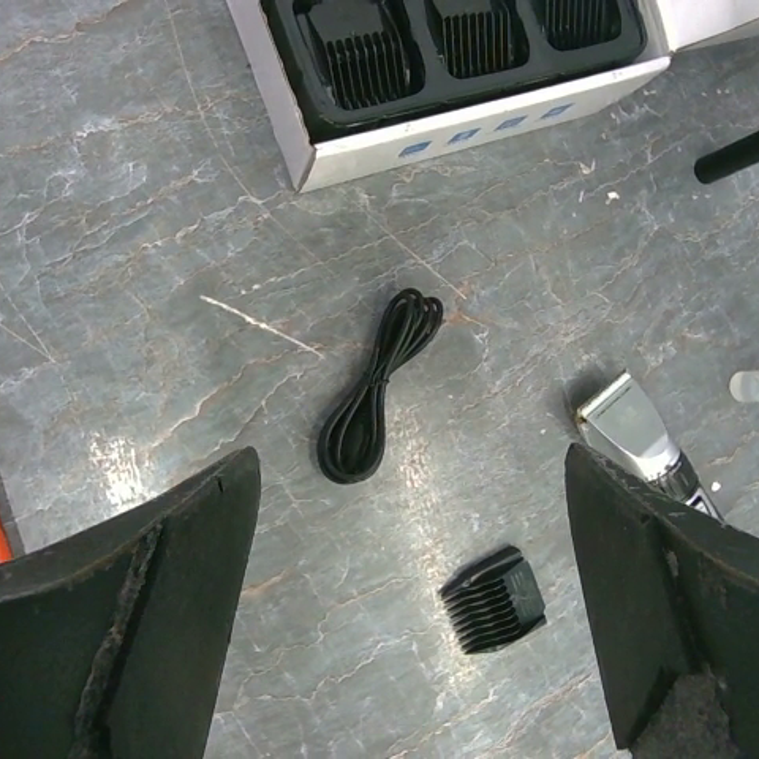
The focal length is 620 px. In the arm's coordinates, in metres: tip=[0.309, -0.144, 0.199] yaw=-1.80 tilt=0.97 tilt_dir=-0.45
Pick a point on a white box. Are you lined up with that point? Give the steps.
White box: at (679, 24)
Going straight down, the gripper lands at: (308, 435)
Offset right in the image ~ 0.190 m
Offset up in the image ~ 0.221 m
Image right, in the arm's axes = (cos(yaw), sin(yaw)) = (cos(-1.80), sin(-1.80)) = (-0.227, -0.974)
Image up, in the arm's axes = (-sin(yaw), cos(yaw)) = (0.974, -0.227)
Move = offset right * image right + offset up * image up = 0.190 * (-0.227, -0.974) + 0.221 * (0.974, -0.227) = (0.172, -0.235) m
New position = tip + move = (0.309, -0.144) + (0.172, -0.235) = (0.481, -0.379) m
Length of the move = sqrt(0.172**2 + (-0.235)**2) = 0.291 m
Lined up (within 0.02 m)? 0.291 >= 0.02, so no
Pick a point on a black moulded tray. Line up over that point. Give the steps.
Black moulded tray: at (369, 64)
Going straight down, the gripper lands at: (308, 435)
Offset right in the image ~ 0.020 m
Offset up in the image ~ 0.177 m
Image right, in the arm's axes = (cos(yaw), sin(yaw)) = (cos(-1.80), sin(-1.80)) = (-0.227, -0.974)
Image up, in the arm's axes = (-sin(yaw), cos(yaw)) = (0.974, -0.227)
Move = offset right * image right + offset up * image up = 0.020 * (-0.227, -0.974) + 0.177 * (0.974, -0.227) = (0.168, -0.060) m
New position = tip + move = (0.309, -0.144) + (0.168, -0.060) = (0.477, -0.204) m
Length of the move = sqrt(0.168**2 + (-0.060)**2) = 0.178 m
Already lined up (within 0.02 m)? 0.178 >= 0.02, so no
